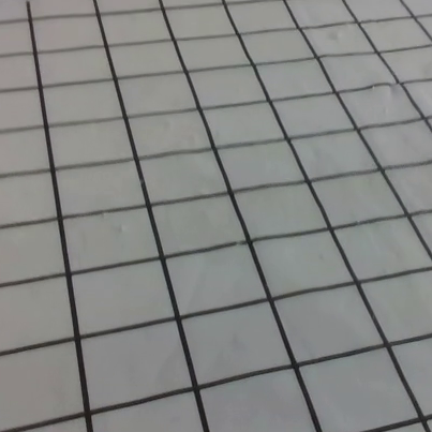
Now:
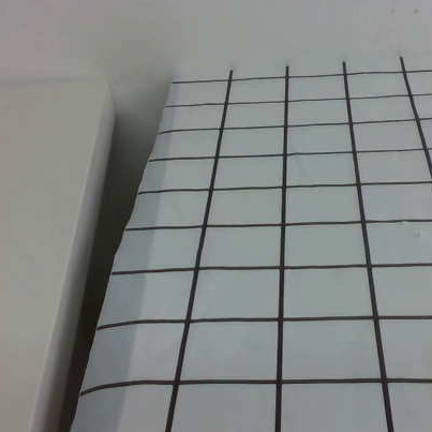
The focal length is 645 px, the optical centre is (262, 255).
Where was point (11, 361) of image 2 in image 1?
out of view
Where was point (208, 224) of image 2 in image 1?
out of view
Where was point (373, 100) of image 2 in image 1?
[65, 54]
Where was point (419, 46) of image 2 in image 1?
out of view
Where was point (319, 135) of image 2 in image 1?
[5, 105]
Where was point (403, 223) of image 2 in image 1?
[103, 215]
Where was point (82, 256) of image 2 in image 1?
out of view
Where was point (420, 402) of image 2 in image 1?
out of view
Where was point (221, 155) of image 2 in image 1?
out of view
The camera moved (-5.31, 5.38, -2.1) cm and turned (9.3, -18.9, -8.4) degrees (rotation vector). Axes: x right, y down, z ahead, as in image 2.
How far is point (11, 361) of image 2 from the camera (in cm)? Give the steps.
In image 1: out of view, so can't triangulate
Estimated depth ≈ 35.4 cm
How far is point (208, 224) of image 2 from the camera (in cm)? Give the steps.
In image 1: out of view, so can't triangulate
Estimated depth ≈ 43.6 cm
